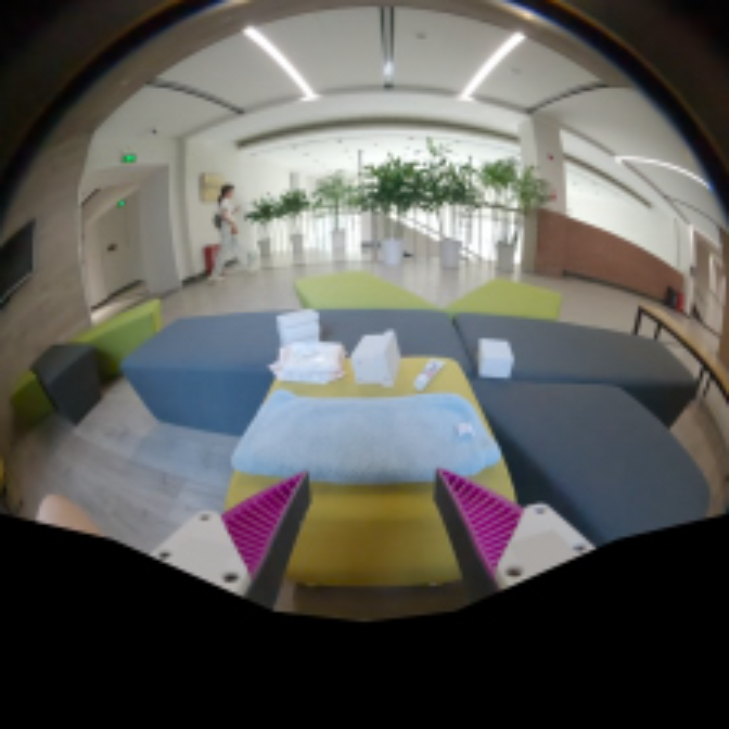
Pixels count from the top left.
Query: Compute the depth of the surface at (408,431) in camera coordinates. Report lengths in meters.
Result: I'd estimate 0.412 meters.
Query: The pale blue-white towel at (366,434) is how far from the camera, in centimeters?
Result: Maybe 41.2 centimeters.
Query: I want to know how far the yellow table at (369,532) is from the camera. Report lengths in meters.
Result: Approximately 0.317 meters.
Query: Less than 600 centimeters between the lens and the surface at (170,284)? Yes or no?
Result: Yes
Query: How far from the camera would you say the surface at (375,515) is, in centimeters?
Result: It's 31.6 centimeters away.
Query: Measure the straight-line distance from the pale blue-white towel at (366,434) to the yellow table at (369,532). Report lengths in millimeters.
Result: About 145 millimeters.
